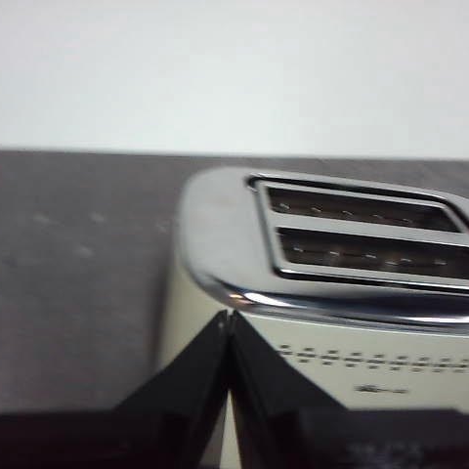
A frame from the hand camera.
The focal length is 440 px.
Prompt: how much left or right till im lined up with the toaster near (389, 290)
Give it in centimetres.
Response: Roughly 8.6 centimetres right for the toaster near (389, 290).

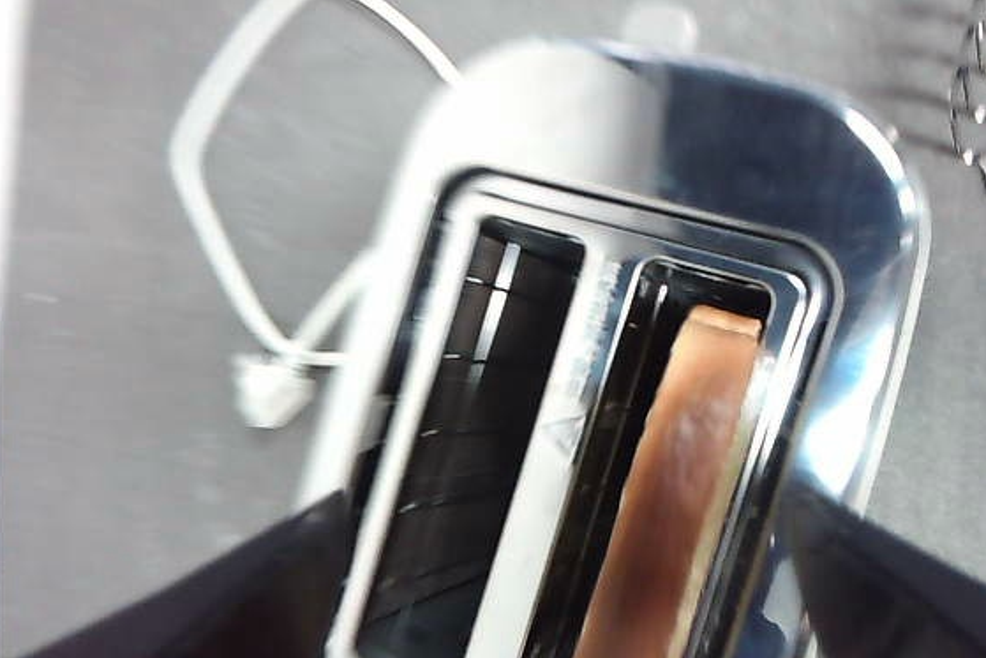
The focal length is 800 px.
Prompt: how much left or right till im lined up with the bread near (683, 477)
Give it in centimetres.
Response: Roughly 2.9 centimetres right for the bread near (683, 477).

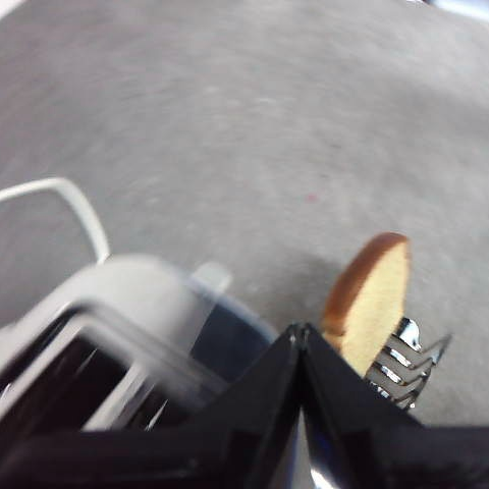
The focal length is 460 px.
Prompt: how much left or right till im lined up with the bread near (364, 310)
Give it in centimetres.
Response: Roughly 4.7 centimetres right for the bread near (364, 310).

